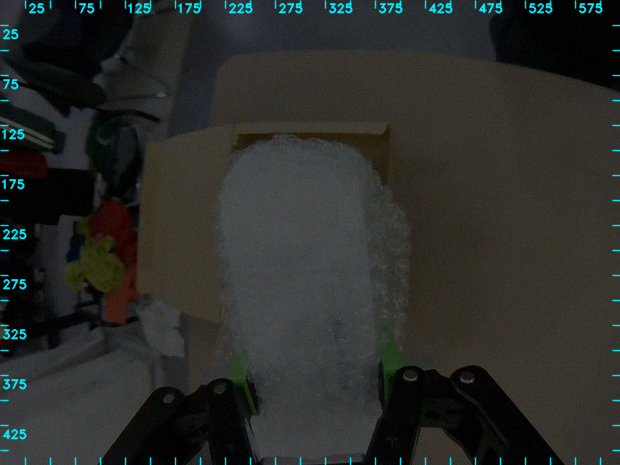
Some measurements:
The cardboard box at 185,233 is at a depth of forty-three centimetres.
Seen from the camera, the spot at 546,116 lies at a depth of thirty-eight centimetres.
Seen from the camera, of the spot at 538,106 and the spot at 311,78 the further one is the spot at 311,78.
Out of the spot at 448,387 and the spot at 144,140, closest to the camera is the spot at 448,387.
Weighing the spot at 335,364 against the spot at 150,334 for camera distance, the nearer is the spot at 335,364.
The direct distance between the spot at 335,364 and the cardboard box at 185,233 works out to thirty-six centimetres.
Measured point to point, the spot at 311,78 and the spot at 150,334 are one hundred fifty-three centimetres apart.
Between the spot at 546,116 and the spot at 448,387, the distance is forty-three centimetres.
